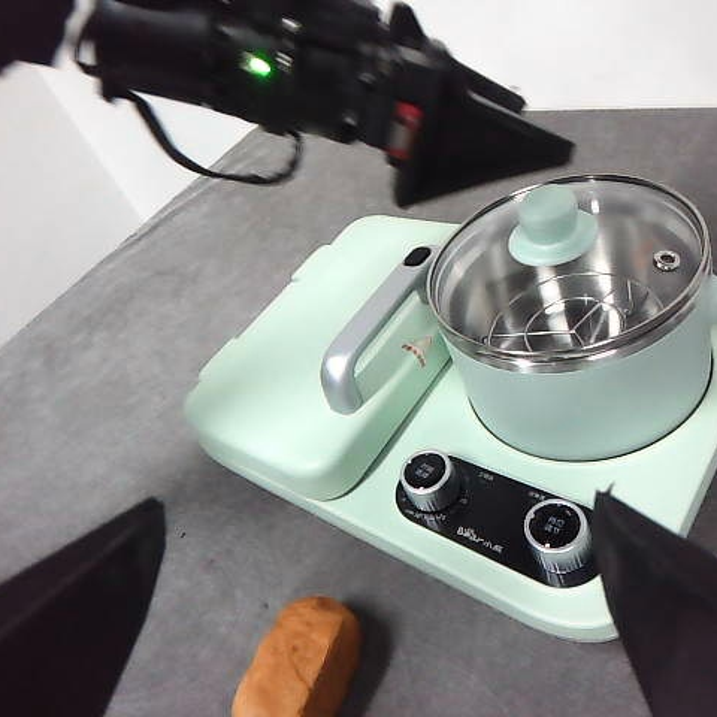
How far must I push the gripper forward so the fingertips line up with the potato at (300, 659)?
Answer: about 19.1 cm
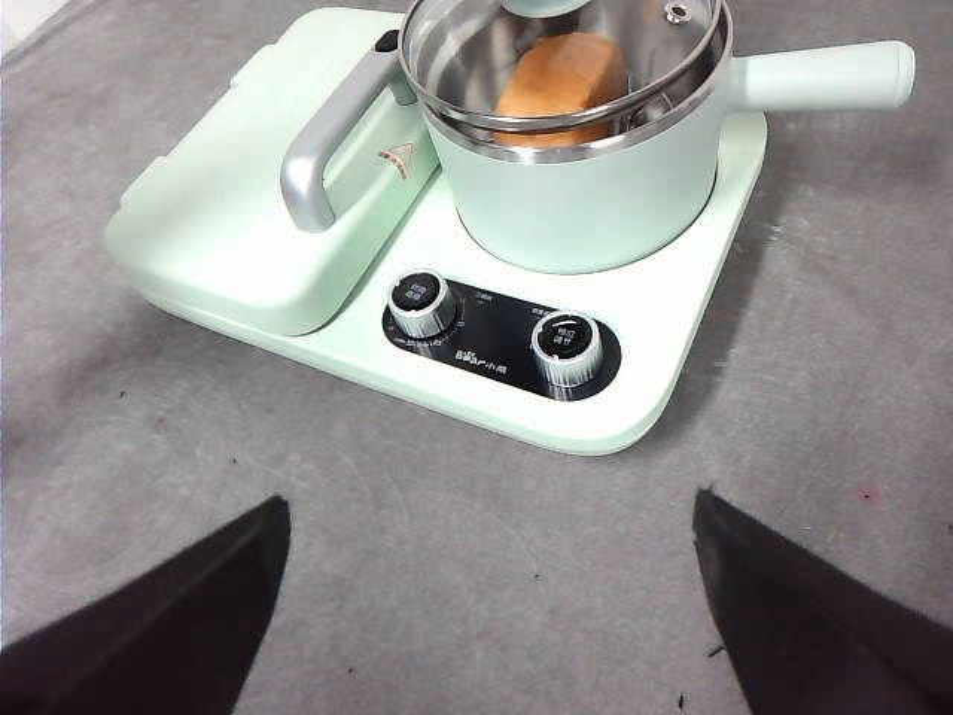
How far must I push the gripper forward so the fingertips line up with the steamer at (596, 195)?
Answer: about 21.7 cm
